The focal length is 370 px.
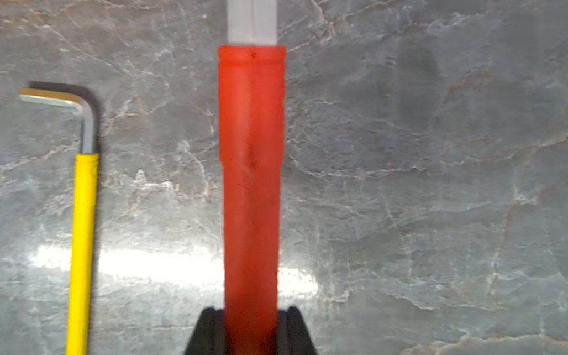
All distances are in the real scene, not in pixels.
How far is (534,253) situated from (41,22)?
25.2 centimetres

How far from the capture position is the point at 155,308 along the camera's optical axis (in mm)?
187

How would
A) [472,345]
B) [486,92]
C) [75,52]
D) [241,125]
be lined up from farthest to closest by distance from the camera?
[472,345], [486,92], [75,52], [241,125]

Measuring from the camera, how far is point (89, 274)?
177 mm

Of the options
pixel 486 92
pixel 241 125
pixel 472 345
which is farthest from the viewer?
pixel 472 345

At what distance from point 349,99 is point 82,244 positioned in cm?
13.9

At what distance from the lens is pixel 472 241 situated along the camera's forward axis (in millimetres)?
193

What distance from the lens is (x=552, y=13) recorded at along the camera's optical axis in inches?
6.79

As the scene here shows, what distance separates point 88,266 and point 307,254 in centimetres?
10.5

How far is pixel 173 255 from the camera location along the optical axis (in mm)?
182

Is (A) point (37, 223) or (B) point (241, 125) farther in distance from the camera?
(A) point (37, 223)

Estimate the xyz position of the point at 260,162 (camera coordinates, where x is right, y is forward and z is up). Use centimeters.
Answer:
(-0.5, 7.3, 0.3)

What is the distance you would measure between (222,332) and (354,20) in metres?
0.133

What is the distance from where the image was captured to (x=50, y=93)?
15.5cm

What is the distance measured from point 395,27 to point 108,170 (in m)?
0.147

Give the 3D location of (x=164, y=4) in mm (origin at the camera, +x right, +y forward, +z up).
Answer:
(-54, 155, 73)

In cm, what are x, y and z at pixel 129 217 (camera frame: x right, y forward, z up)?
(-7.5, 17.7, -1.8)

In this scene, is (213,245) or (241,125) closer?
(241,125)

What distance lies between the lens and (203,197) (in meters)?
0.177

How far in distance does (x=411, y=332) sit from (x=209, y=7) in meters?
0.174

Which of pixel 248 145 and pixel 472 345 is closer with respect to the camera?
pixel 248 145

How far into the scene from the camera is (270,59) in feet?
0.228

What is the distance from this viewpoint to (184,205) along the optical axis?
17.7 cm
